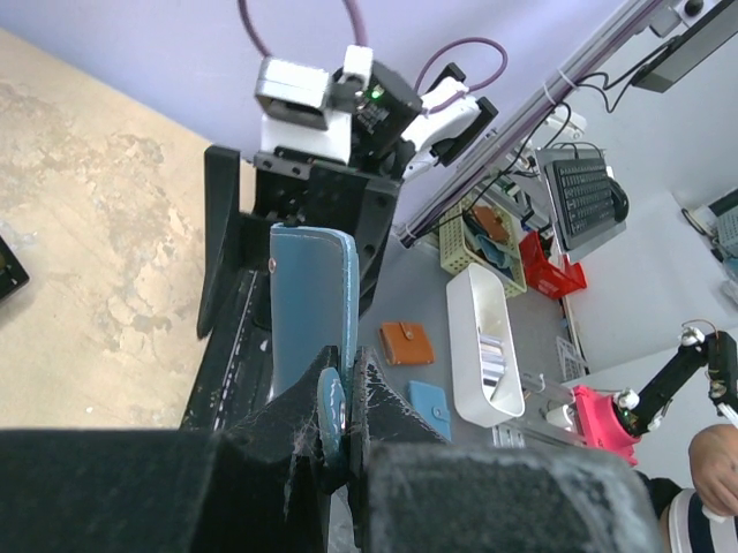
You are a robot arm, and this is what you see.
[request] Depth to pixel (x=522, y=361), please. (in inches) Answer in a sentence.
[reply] The distance between the lens and pixel (x=522, y=361) is 97.3 inches.
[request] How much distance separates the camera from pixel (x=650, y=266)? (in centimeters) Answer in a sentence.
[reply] The camera sees pixel (x=650, y=266) at a depth of 271.6 centimeters.
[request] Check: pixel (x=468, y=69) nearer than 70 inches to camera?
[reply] Yes.
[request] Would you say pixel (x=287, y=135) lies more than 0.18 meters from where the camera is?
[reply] Yes.
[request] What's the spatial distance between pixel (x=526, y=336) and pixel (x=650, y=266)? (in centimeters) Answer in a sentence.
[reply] As the crow flies, pixel (x=526, y=336) to pixel (x=650, y=266) is 89.9 centimeters.
